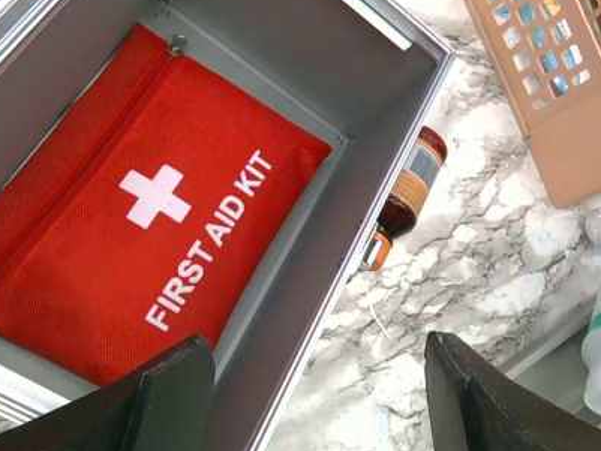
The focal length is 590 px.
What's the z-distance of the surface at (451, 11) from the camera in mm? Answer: 490
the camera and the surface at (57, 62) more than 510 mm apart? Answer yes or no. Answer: No
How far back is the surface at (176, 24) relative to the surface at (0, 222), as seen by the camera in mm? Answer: 82
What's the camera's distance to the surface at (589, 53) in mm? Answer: 414
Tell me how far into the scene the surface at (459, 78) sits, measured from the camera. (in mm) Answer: 473
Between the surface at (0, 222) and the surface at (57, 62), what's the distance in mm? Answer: 83
